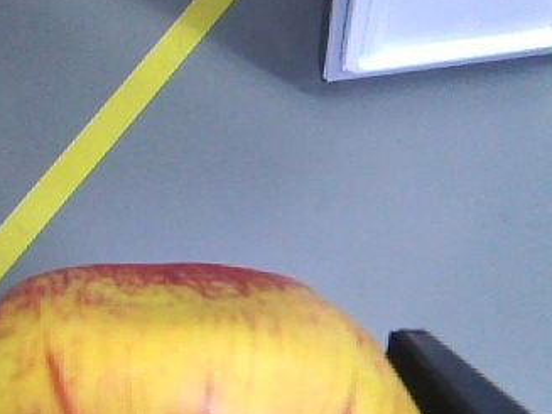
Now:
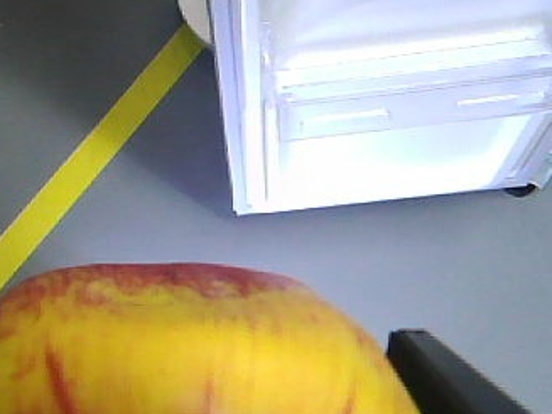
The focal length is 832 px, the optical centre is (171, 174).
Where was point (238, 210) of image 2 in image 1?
[328, 76]
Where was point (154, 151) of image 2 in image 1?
[237, 36]
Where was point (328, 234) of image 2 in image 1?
[410, 102]
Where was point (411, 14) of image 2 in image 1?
out of view
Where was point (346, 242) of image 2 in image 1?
[428, 109]
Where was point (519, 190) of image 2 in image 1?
out of view
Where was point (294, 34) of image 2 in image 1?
out of view
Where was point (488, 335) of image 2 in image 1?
out of view
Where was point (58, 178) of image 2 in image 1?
[148, 61]
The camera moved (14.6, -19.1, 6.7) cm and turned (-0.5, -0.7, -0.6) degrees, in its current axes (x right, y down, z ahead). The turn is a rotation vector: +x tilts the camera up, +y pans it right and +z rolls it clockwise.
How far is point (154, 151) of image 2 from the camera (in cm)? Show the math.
In image 1: (237, 36)
Lens distortion: small
Corrected for the turn = (237, 36) rotated by (0.5, 0.7, 0.6) degrees = (249, 29)
Shift in y = 29 − 151 = -122 px
Pixels from centre = 29 − 174 = -145 px
Depth = (focal length × move down − pixels from centre × move ahead) / shift = (832 × (-19.1) − (-145) × 6.7) / (-122) = (-15891.2 − (-971.5)) / (-122) = -14919.7 / (-122) = 122.3 cm
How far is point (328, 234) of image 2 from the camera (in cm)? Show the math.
In image 1: (410, 102)
Lens distortion: small
Corrected for the turn = (410, 102) rotated by (0.5, 0.7, 0.6) degrees = (422, 97)
Shift in y = 97 − 234 = -137 px
Pixels from centre = 97 − 174 = -77 px
Depth = (focal length × move down − pixels from centre × move ahead) / shift = (832 × (-19.1) − (-77) × 6.7) / (-137) = (-15891.2 − (-515.9)) / (-137) = -15375.3 / (-137) = 112.2 cm
